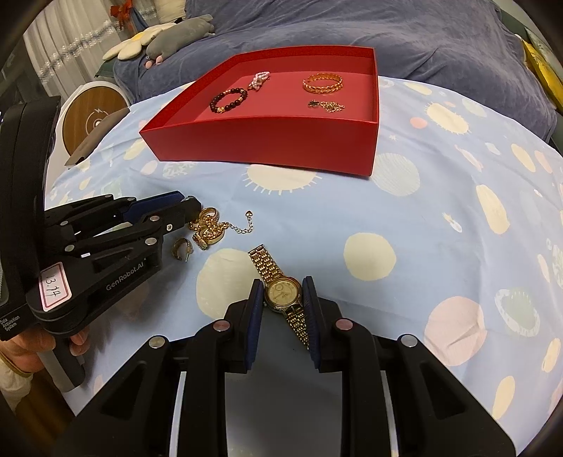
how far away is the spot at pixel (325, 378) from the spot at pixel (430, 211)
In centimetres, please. 13.5
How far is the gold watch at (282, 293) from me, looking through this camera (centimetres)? 11.8
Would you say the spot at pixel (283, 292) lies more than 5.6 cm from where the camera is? Yes
